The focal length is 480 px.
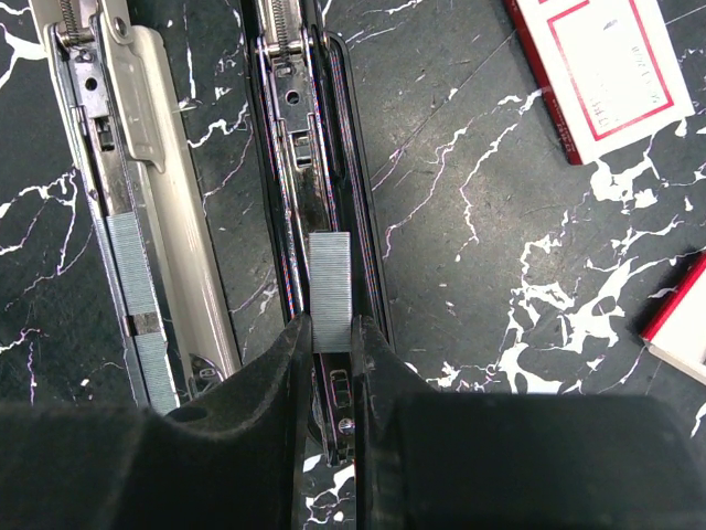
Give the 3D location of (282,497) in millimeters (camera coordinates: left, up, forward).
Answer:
(12, -40, 81)

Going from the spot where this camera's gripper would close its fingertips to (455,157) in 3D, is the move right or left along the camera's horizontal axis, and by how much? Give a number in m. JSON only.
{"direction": "right", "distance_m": 0.043}

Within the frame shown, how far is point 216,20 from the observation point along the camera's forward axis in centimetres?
17.0

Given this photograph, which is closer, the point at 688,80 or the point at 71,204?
the point at 688,80

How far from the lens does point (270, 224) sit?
17.5cm

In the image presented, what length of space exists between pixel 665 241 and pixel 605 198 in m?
0.03

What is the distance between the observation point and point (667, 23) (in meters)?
0.16

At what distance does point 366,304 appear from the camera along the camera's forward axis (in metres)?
0.17

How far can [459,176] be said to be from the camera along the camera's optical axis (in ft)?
0.57

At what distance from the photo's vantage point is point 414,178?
0.573 feet

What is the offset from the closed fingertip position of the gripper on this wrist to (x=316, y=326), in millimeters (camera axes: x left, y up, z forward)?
(5, 0, 1)

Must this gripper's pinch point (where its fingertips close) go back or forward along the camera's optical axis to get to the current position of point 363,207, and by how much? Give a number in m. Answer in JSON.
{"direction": "forward", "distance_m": 0.020}

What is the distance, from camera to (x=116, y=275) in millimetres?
157

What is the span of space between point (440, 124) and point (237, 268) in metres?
0.09

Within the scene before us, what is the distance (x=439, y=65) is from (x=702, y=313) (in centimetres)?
12.8

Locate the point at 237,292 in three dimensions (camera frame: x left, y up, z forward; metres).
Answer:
(0.045, -0.011, 0.187)

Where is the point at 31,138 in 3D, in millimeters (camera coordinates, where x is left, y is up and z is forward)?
(123, 48, 182)

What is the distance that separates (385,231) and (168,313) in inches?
3.21

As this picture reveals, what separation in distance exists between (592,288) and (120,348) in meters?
0.19

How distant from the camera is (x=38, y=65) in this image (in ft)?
0.58

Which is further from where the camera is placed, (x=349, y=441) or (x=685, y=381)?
(x=685, y=381)

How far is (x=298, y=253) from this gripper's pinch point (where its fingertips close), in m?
0.03

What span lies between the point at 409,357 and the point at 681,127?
5.00 inches

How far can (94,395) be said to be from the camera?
199 millimetres

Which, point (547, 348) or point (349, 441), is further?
point (547, 348)
